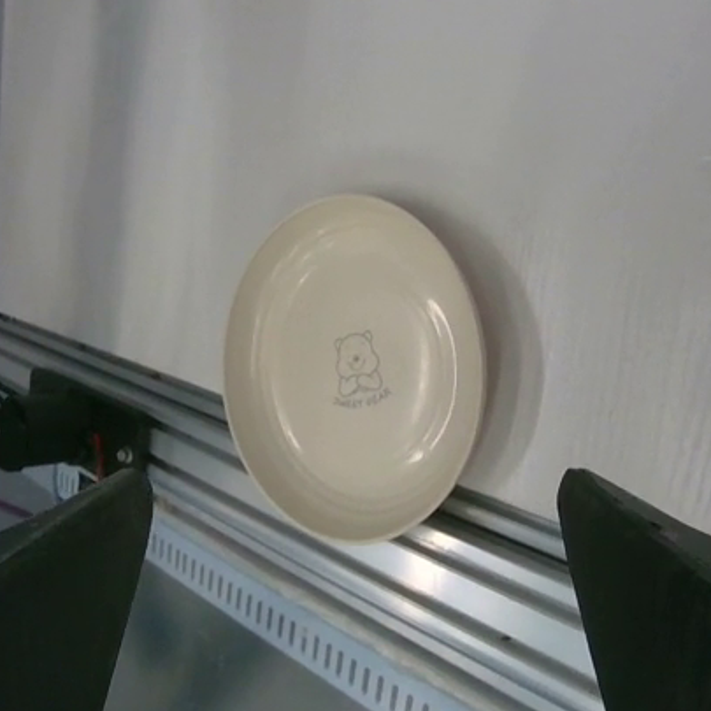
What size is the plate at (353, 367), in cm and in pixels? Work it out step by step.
Physical size ≈ 19.9 cm
Edges: (353, 195), (353, 541)
Size in the image = 541 - 195 = 346 px
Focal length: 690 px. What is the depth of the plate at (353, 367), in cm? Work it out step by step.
Distance = focal length * physical size / size in the image = 690 * 19.9 / 346 = 39.7 cm
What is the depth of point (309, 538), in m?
0.451
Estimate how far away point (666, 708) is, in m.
0.098
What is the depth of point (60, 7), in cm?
62.3
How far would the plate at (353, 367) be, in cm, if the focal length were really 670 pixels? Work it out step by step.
Distance = focal length * physical size / size in the image = 670 * 19.9 / 346 = 38.5 cm
